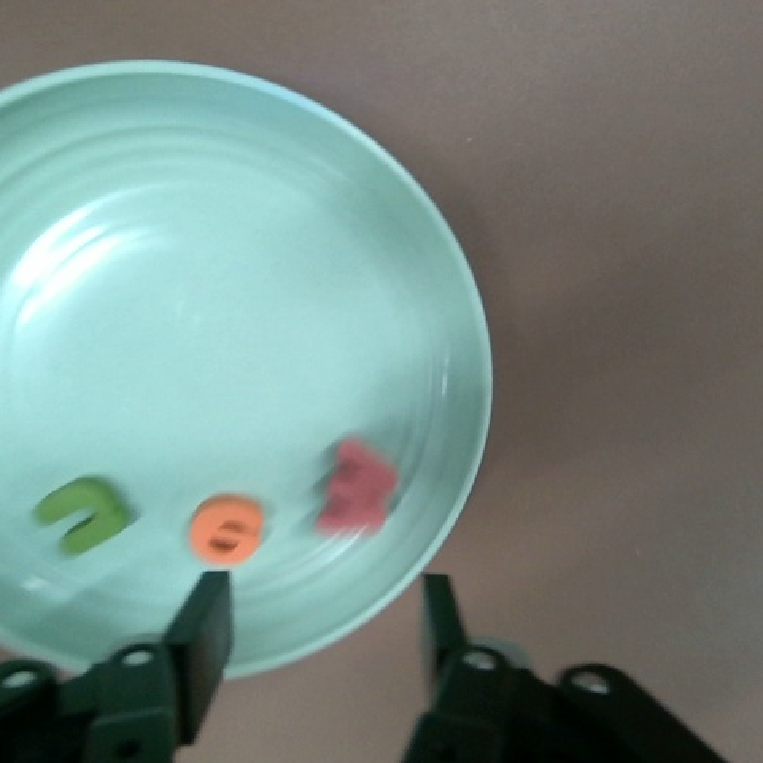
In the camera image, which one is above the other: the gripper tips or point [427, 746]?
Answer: the gripper tips
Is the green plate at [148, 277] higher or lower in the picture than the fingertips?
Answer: higher
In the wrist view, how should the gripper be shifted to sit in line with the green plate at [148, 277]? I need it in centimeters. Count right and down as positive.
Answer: [-6.2, -9.0]
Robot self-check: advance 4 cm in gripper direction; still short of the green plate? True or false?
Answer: true
